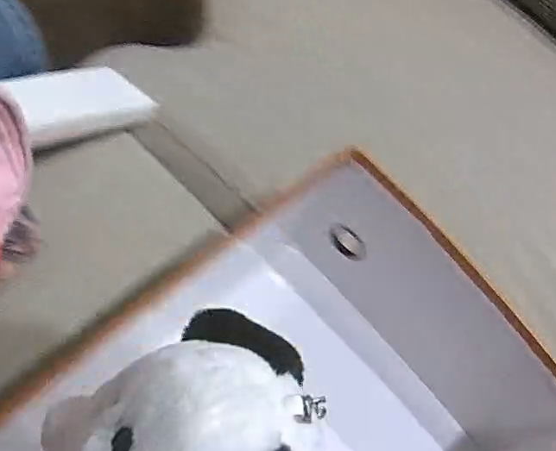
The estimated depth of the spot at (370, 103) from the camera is 59.4cm.
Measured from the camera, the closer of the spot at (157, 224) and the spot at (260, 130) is the spot at (157, 224).
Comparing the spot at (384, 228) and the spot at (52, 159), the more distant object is the spot at (52, 159).
